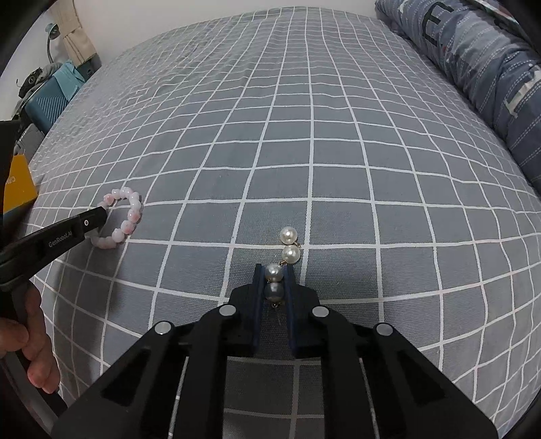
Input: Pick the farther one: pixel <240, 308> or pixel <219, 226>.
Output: Pixel <219, 226>.
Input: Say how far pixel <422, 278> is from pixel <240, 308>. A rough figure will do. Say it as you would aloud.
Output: One hundred nineteen millimetres.
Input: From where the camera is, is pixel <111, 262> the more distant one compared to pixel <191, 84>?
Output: No.
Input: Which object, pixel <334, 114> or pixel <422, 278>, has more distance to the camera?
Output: Pixel <334, 114>.
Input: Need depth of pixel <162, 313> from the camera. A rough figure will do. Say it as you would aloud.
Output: One hundred sixteen millimetres.
